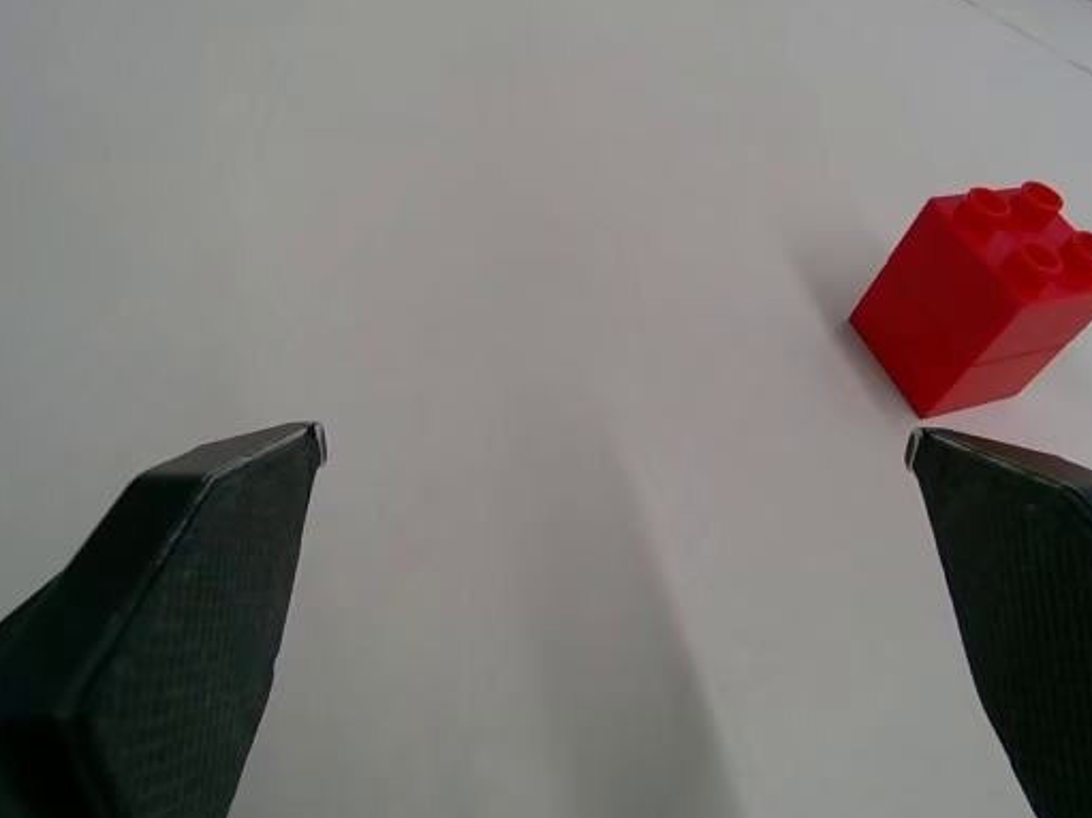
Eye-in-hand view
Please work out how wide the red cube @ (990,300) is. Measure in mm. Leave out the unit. 48
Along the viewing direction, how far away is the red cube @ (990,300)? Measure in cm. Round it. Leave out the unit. 17
